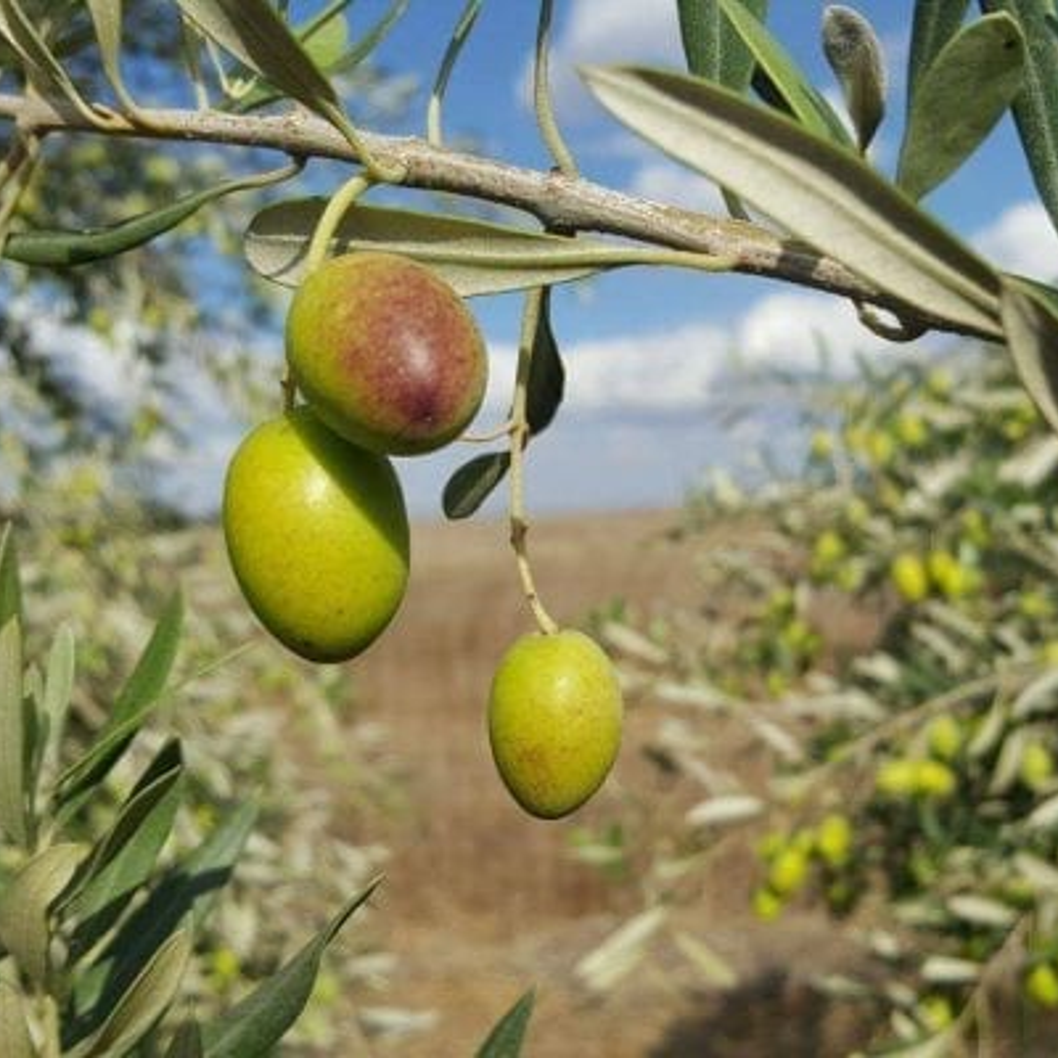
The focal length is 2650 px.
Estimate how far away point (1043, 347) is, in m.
0.217
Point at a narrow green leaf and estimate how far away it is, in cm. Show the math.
Pixel: (808, 189)
Edges: (585, 72), (998, 321)
Size in the image = sqrt((998 - 585)^2 + (321 - 72)^2) = 482 px
Real size: about 4.2 cm
Depth = focal length * real size / size in the image = 2650 * 4.2 / 482 = 23.1 cm
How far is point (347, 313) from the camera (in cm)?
25.7
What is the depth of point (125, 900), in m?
0.342
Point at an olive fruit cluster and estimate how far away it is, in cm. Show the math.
Pixel: (342, 448)
Edges: (289, 649), (406, 263)
Size in the image = sqrt((406 - 289)^2 + (649 - 263)^2) = 403 px
Real size: about 4.2 cm
Depth = focal length * real size / size in the image = 2650 * 4.2 / 403 = 27.6 cm
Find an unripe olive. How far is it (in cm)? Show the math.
Pixel: (316, 535)
Edges: (281, 416), (350, 657)
Size in the image = sqrt((350 - 281)^2 + (657 - 416)^2) = 251 px
Real size: about 2.6 cm
Depth = focal length * real size / size in the image = 2650 * 2.6 / 251 = 27.5 cm
